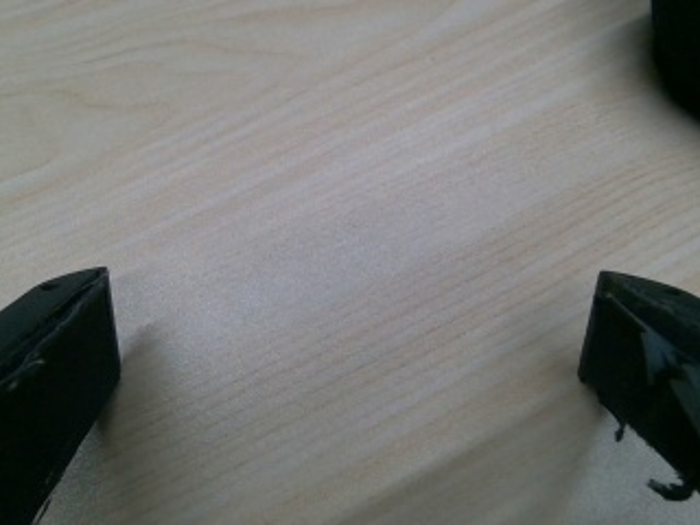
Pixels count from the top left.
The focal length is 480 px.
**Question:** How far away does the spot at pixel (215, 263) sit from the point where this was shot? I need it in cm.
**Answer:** 10.6 centimetres

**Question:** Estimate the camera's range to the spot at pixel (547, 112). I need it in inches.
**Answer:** 5.2 inches

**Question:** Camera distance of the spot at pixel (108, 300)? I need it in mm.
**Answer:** 80 millimetres

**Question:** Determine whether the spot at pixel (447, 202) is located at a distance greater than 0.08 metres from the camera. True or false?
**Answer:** true

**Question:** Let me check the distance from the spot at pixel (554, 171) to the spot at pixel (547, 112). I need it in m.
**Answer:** 0.019 metres

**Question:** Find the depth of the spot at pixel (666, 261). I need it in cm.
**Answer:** 11.4 centimetres

